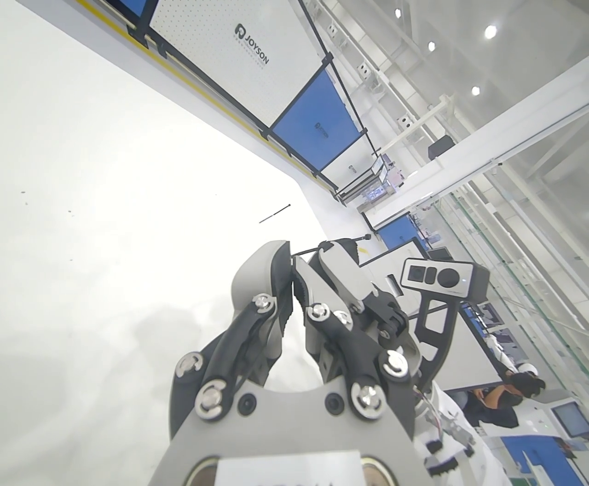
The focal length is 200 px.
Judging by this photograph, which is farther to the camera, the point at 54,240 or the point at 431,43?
the point at 431,43

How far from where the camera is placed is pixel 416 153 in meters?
3.734

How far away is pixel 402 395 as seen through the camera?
64 millimetres

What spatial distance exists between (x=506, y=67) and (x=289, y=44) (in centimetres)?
325.5

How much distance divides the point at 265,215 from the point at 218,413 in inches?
16.08

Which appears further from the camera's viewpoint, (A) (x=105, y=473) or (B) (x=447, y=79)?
(B) (x=447, y=79)

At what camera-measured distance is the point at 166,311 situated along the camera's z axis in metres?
0.205

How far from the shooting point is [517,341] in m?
3.021

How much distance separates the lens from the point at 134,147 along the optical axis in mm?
264

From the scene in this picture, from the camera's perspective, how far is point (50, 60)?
0.226 meters

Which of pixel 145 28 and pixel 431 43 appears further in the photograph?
pixel 431 43

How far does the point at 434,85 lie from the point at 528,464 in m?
5.329

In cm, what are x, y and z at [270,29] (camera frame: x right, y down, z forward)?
(-12.7, -152.2, 141.8)

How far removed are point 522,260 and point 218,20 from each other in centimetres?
480.2

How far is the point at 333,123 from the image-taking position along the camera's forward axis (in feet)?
7.080

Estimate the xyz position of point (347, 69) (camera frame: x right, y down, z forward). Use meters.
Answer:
(1.190, -3.697, 4.196)

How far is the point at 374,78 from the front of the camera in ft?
13.428

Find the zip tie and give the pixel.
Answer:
[308, 251]
